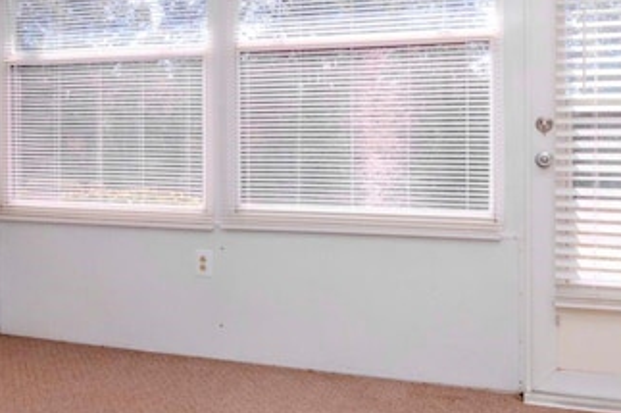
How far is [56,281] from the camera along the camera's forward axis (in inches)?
124

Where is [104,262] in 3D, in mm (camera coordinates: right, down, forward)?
(-979, 252, 3038)

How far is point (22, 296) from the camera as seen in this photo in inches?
127

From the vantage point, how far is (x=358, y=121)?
2.54 metres

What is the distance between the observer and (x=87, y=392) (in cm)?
256

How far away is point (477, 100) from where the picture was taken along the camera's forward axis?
2.37m

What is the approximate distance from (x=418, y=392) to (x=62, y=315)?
1786 millimetres

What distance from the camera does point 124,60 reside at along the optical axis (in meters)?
2.88

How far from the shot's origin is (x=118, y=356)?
2947 mm

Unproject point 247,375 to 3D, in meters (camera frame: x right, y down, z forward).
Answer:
(-0.26, 0.70, 2.69)

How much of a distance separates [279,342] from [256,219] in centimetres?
55

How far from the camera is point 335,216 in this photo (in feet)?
8.59

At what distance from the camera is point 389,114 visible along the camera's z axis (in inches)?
98.2

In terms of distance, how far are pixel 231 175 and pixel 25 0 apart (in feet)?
4.67

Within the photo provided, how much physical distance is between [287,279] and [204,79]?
98cm

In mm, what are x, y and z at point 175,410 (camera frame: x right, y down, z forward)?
(-489, 738, 2390)

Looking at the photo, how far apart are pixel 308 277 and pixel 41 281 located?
1417 millimetres

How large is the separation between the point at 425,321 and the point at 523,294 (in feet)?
1.35

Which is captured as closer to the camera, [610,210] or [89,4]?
[610,210]

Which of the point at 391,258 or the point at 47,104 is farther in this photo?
the point at 47,104
